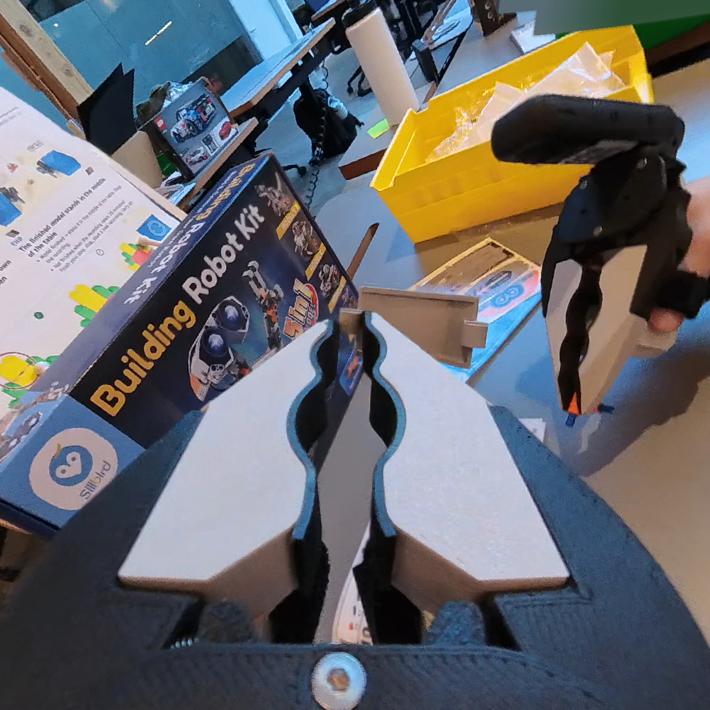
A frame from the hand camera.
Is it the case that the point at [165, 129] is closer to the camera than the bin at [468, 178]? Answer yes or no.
No.
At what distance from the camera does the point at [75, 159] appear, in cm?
Looks like 44.1 centimeters.
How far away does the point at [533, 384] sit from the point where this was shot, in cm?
The camera is 37.8 centimeters from the point at [533, 384].
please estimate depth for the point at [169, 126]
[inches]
The depth is 75.7 inches.
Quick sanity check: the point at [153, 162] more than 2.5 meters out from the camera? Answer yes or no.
No.
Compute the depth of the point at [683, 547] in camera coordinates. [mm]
That's 254 millimeters.
